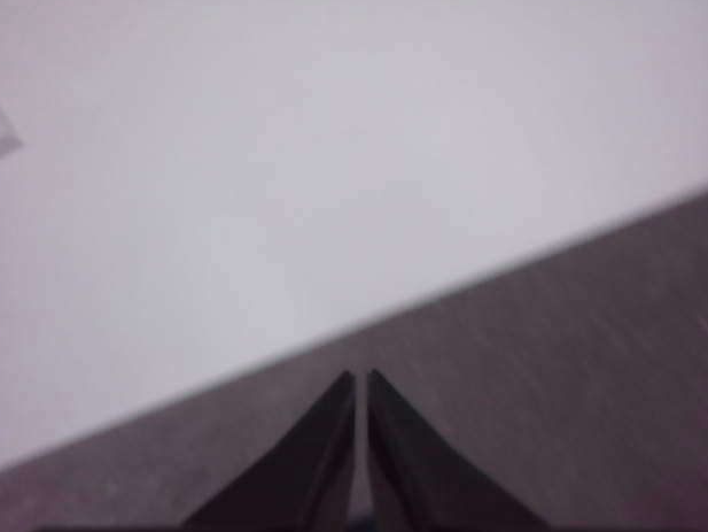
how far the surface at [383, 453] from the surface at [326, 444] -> 0.012 m
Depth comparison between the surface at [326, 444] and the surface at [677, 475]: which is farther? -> the surface at [677, 475]
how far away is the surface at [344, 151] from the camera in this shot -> 0.712 m
